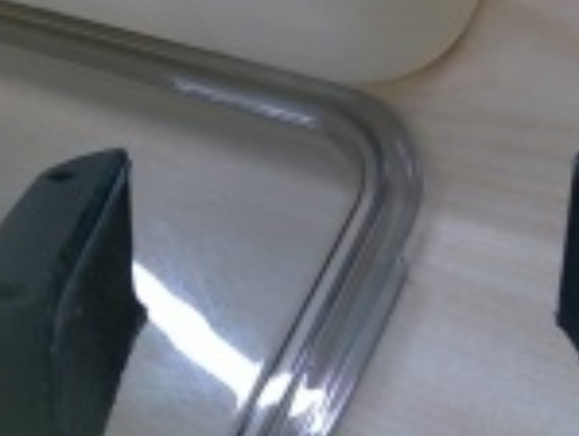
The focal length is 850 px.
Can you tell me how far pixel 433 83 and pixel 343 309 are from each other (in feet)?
0.191

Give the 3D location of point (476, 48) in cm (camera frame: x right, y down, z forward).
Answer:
(4.4, -4.0, 19.6)

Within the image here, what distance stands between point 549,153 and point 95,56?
0.121 metres

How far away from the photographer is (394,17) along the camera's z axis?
0.568 feet

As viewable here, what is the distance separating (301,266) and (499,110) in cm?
5.6

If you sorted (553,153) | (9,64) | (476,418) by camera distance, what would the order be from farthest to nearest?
(9,64) > (553,153) > (476,418)

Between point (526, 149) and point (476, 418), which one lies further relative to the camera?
point (526, 149)

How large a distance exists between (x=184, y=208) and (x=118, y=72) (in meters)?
0.050

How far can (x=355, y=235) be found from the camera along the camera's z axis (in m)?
0.179

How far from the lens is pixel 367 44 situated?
0.180 meters

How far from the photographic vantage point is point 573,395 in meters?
0.153

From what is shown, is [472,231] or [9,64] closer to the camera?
[472,231]

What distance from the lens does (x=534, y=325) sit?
161 mm

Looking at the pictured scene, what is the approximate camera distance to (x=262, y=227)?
18.5 centimetres

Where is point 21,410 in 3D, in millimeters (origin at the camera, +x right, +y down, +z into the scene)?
(-23, 16, 73)

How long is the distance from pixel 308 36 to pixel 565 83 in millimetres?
57

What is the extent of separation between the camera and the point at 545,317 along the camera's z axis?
0.529 ft

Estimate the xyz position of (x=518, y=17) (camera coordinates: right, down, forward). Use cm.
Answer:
(5.4, -4.7, 19.7)

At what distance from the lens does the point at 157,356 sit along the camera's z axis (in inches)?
6.95

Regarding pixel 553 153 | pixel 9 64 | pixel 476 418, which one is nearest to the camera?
pixel 476 418

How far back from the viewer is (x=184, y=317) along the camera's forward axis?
0.588 feet

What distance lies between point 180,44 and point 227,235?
5.7 centimetres

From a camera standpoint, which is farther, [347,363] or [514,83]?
[514,83]
